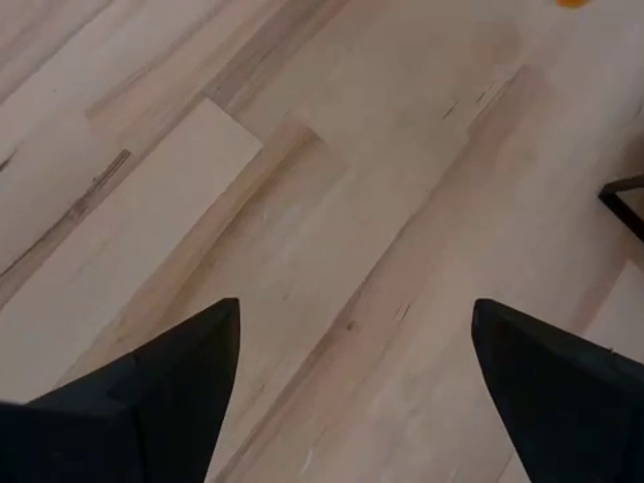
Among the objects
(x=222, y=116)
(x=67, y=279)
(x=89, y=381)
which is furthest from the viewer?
(x=222, y=116)

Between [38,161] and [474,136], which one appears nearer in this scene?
[38,161]

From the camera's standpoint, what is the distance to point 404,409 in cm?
25.1

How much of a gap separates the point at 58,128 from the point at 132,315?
0.347ft

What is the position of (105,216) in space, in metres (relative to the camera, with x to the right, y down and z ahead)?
(-0.114, -0.013, 0.227)

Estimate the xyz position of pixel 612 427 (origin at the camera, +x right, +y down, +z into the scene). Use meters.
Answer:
(0.043, 0.027, 0.063)

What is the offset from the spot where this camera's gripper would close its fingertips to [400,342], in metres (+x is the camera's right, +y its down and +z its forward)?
(0.036, 0.039, 0.145)

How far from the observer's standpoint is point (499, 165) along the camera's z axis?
280 mm

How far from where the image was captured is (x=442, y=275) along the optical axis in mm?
264

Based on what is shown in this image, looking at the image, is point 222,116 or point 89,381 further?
point 222,116

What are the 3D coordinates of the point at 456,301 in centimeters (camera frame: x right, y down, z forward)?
(8.2, 3.7, 26.4)

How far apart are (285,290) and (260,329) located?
0.98 inches

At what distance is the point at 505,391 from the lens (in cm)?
9.0

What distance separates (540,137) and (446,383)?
17.3 cm

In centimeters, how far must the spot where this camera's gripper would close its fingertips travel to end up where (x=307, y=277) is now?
13.9

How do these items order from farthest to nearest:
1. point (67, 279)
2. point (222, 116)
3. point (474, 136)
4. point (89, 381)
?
point (474, 136) > point (222, 116) > point (67, 279) > point (89, 381)

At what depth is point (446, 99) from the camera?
27.7cm

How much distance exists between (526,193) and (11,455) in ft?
0.97

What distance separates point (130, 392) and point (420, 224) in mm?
224

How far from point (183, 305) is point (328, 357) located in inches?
3.33

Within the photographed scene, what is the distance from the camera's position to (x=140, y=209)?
231 mm

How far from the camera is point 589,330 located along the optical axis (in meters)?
0.28

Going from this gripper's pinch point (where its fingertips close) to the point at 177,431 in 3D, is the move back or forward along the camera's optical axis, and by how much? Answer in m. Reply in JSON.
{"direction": "back", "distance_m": 0.039}

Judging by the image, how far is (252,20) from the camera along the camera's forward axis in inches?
10.04

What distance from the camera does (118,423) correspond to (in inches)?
2.10

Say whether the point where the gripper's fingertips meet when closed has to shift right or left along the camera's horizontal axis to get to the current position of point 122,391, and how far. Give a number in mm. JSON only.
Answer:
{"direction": "left", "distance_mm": 39}

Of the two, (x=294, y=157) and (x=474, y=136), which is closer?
(x=294, y=157)
